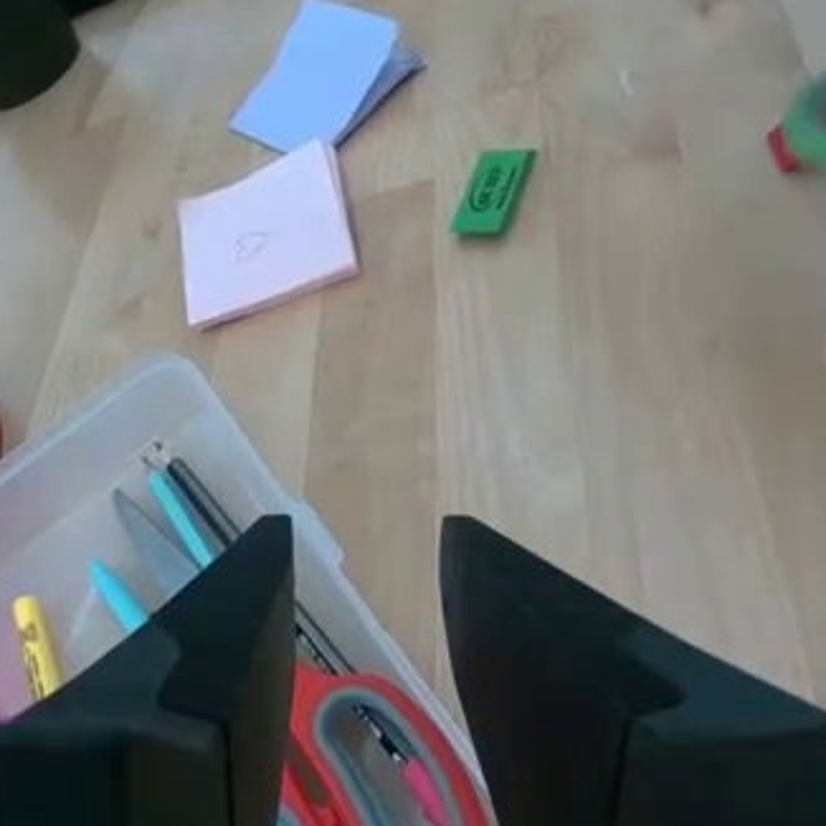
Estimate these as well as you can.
How far left or right should I steer the arm to line up with the yellow pen at (26, 606)?
Left by 0.106 m
Gripper needs to face the teal pen at (117, 594). What's the shift across and up/down?
Left by 0.072 m, down by 0.099 m
Moving forward 0.08 m along where it's aimed, does the hand stay short of the teal pen at (117, 594)?
Yes
how far to the red-handled scissors at (335, 812) from the fingertips
Approx. 0.124 m
Vertically, in the gripper's view, how far is the yellow pen at (26, 606) from the jaws' center line?
Down by 0.109 m
